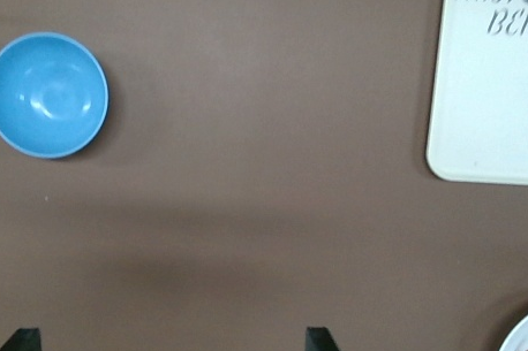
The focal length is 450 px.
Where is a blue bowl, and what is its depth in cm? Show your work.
Location: (46, 83)
Edge pixels: (46, 32), (46, 157)
Size in pixels = 157 - 32 = 125 px
Physical size: about 13.5 cm
Depth = focal length * physical size / size in pixels = 450 * 13.5 / 125 = 48.6 cm
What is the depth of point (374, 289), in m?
0.564
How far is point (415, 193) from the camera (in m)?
0.552
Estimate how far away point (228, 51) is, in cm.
53.1
